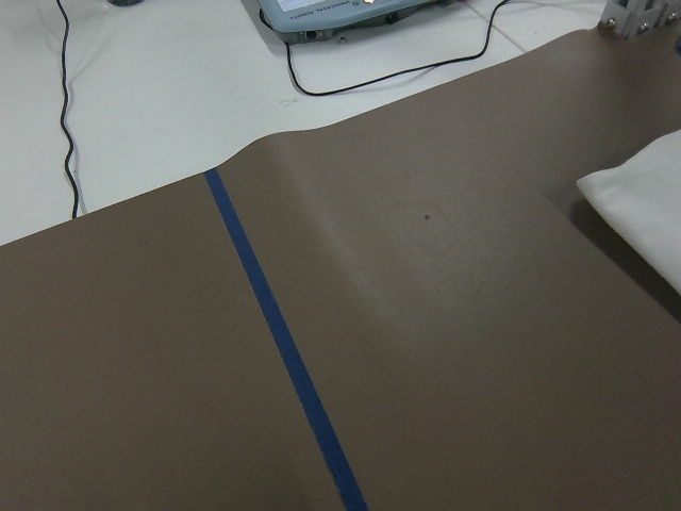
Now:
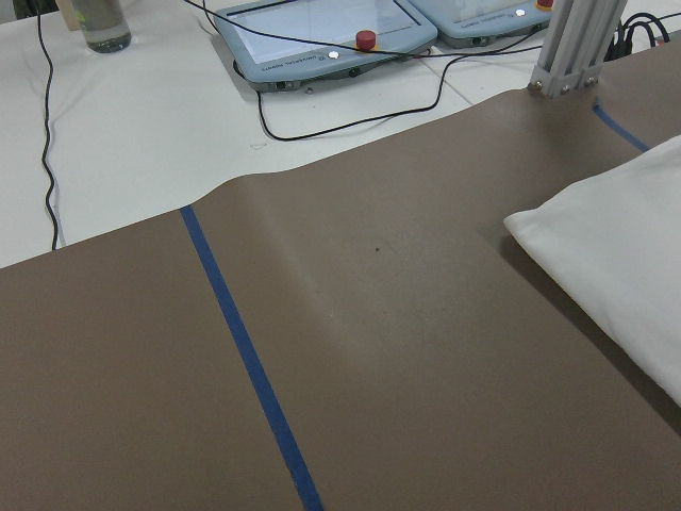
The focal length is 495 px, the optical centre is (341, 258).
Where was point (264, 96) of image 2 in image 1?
[293, 47]
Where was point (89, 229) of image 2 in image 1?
[111, 196]
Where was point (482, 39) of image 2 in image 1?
out of view
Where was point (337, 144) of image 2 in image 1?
[375, 98]
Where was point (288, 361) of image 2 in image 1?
[328, 346]
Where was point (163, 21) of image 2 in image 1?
out of view
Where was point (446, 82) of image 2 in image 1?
[494, 27]
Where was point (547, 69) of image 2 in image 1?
[623, 4]
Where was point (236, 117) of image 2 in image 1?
[264, 71]
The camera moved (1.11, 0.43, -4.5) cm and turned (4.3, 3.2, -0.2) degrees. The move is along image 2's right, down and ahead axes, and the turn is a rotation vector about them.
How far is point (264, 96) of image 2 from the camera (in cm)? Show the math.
Same point in image 1: (293, 47)
Lens distortion: small
Corrected for the turn = (293, 47) rotated by (-4.3, -3.2, 0.2) degrees = (267, 88)
Parallax in y = 88 - 96 = -8 px, too small to triangulate
Depth by eye ~ 68.9 cm
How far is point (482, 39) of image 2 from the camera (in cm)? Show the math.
Same point in image 1: out of view, so can't triangulate
Depth by eye ~ 74.5 cm
